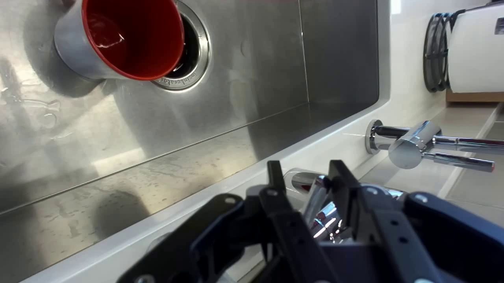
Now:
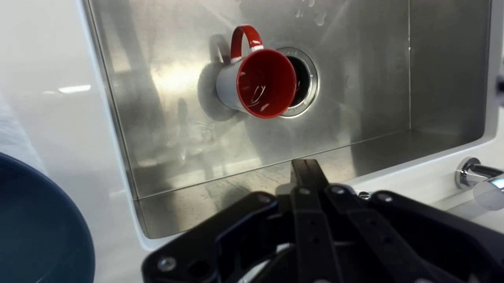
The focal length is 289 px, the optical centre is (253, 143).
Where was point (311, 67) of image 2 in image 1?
[199, 26]
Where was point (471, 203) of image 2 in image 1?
[379, 166]
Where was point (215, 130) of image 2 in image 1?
[64, 112]
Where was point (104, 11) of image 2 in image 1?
out of view
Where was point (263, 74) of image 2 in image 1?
[133, 26]
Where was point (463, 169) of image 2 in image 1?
[371, 133]
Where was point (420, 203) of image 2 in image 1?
on the gripper
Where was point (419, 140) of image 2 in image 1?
[321, 111]
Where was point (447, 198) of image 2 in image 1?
[361, 165]
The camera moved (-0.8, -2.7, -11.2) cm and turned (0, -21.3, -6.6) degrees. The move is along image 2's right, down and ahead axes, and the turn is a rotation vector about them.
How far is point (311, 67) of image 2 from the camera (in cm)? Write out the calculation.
Match in image 1: (199, 26)
Lens distortion: small
Corrected for the turn = (199, 26) rotated by (0, 21.3, 6.6) degrees = (322, 26)
Disparity in y = 26 − 67 = -41 px
Pixels from centre = 26 − 143 = -117 px
Depth = (focal length × move down − pixels from centre × move ahead) / disparity = (289 × (-2.7) − (-117) × (-11.2)) / (-41) = (-780.3 − 1310.4) / (-41) = -2090.7 / (-41) = 51.0 cm
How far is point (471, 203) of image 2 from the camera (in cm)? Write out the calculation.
Match in image 1: (379, 166)
Lens distortion: small
Corrected for the turn = (379, 166) rotated by (0, 21.3, 6.6) degrees = (535, 199)
Disparity in x = 535 − 471 = 64 px
Pixels from centre = 535 − 253 = 282 px
Depth = (focal length × move right − pixels from centre × move ahead) / disparity = (289 × (-0.8) − 282 × (-11.2)) / 64 = (-231.2 − (-3158.4)) / 64 = 2927.2 / 64 = 45.7 cm
